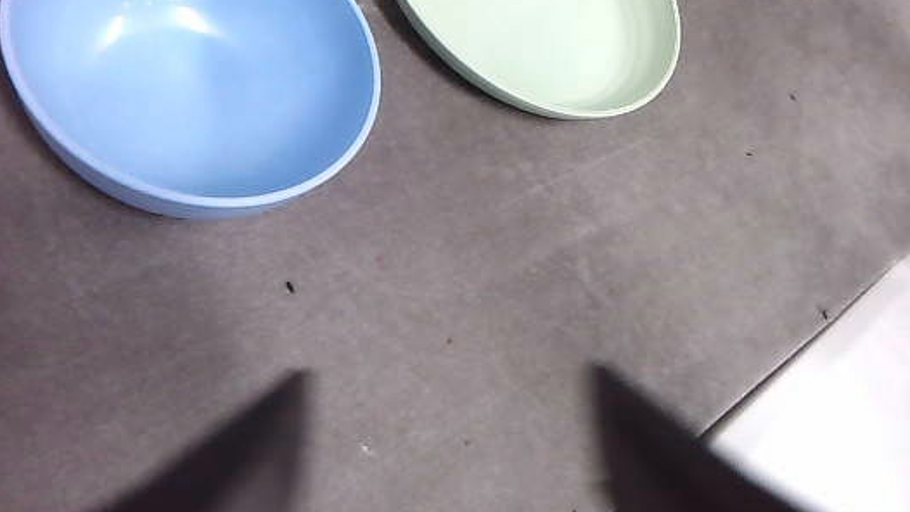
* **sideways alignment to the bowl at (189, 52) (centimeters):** left: 11.4
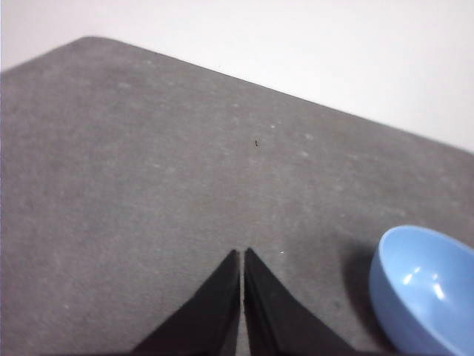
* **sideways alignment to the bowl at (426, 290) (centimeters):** right: 16.7
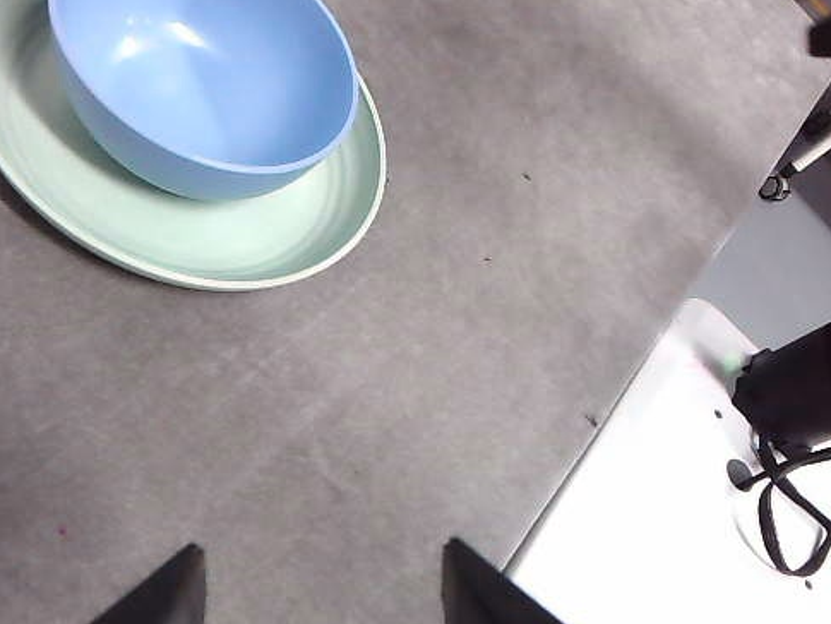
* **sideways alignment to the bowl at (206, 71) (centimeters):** left: 6.2
